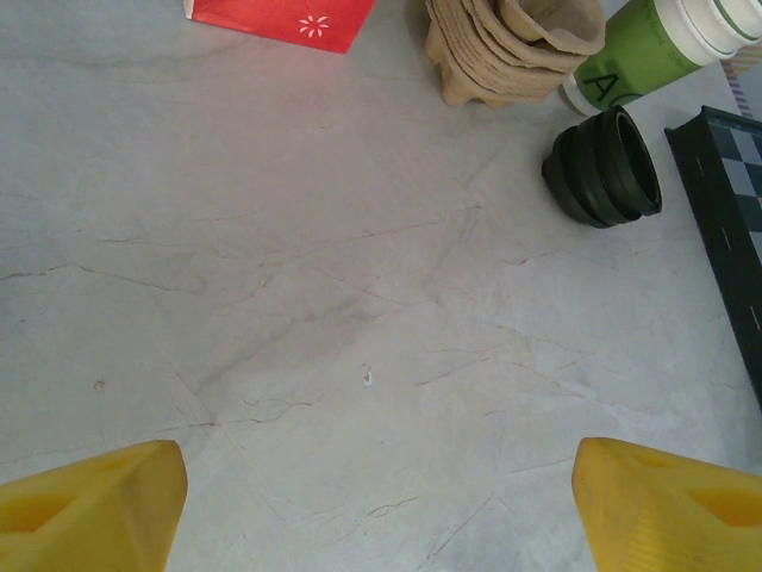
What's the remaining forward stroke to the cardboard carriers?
0.270 m
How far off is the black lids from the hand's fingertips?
0.323 m
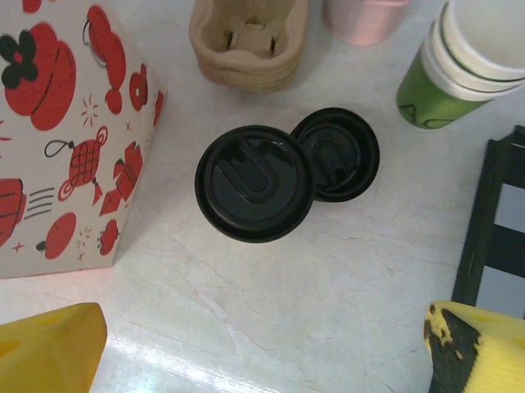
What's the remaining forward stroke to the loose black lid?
0.244 m
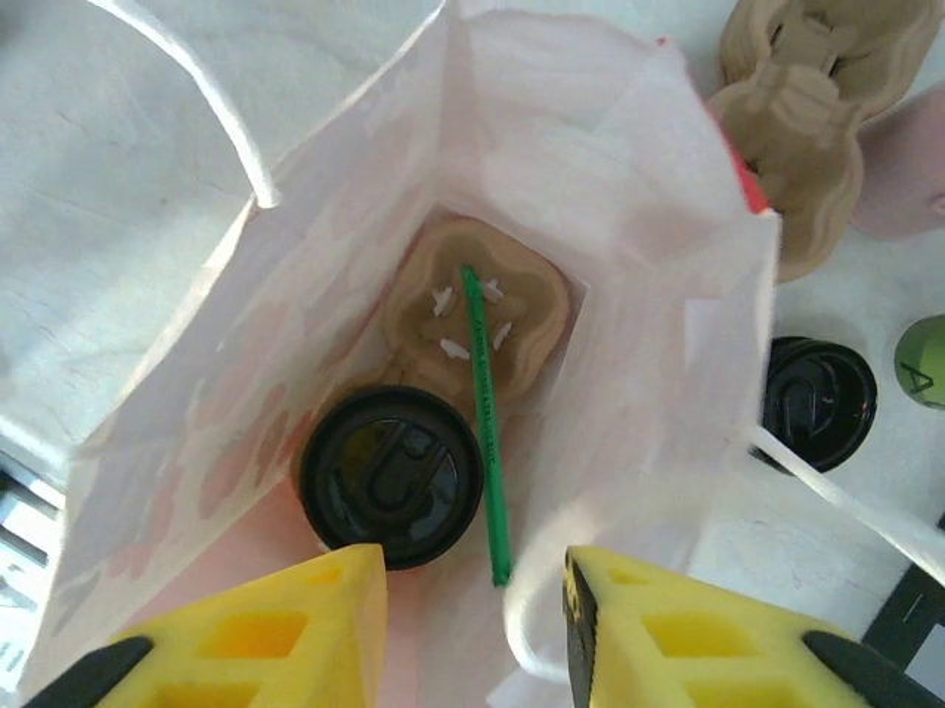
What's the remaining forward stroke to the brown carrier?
0.297 m
